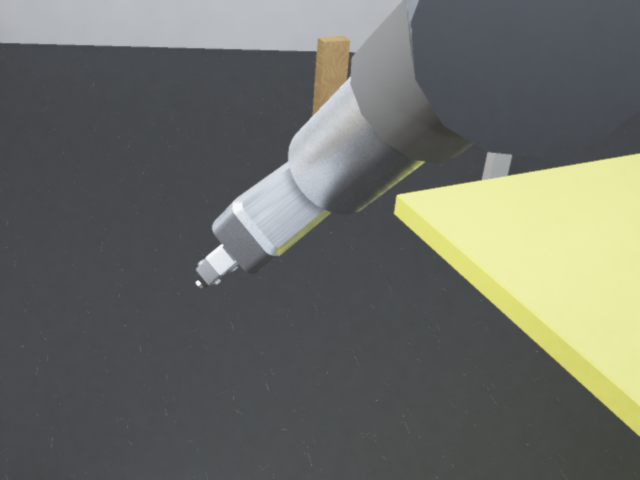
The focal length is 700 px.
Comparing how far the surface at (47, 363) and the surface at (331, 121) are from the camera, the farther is the surface at (47, 363).
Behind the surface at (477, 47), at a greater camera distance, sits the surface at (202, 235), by 1.7 m.
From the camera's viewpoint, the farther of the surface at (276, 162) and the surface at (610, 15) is the surface at (276, 162).
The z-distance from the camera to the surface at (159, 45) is 3.4 m.
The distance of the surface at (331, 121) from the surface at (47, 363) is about 1.3 m.
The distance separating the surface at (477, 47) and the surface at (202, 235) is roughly 1.7 m.
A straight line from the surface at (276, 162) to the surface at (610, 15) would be 2.2 m long.
